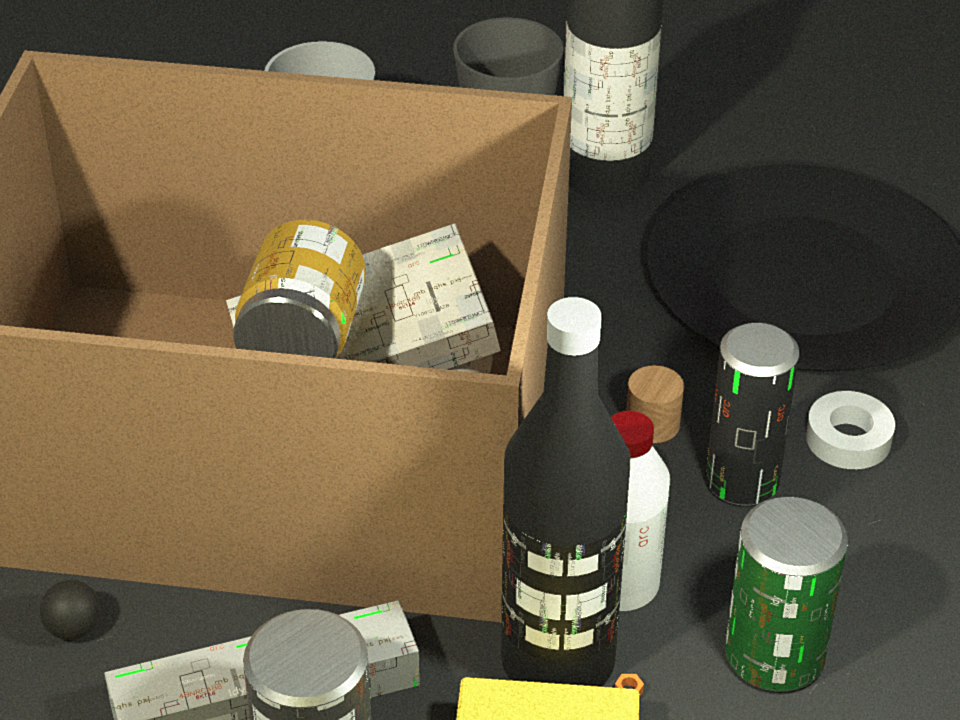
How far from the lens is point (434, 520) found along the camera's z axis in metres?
1.29

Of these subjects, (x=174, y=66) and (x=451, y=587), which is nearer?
(x=451, y=587)

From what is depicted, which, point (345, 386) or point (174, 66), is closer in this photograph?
point (345, 386)

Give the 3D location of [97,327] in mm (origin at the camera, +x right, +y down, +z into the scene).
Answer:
(-298, -25, 1564)

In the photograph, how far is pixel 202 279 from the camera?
5.170 ft

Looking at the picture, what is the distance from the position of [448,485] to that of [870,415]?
371mm

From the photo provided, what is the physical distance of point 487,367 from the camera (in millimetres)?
1468

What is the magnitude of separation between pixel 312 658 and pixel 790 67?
2.854 feet

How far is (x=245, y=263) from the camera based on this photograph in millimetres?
1558

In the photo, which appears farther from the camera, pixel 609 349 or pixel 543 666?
pixel 609 349

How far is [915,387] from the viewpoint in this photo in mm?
1522

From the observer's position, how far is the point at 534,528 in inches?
47.21

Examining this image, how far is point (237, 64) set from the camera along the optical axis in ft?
6.01

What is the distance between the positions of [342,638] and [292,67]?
0.63m

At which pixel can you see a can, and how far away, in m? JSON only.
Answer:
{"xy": [751, 413], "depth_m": 1.364}

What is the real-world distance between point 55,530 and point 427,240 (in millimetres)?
332

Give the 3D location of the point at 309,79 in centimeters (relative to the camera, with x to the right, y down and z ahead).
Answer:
(-12.2, -20.0, 143.4)

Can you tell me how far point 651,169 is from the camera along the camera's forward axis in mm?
1719
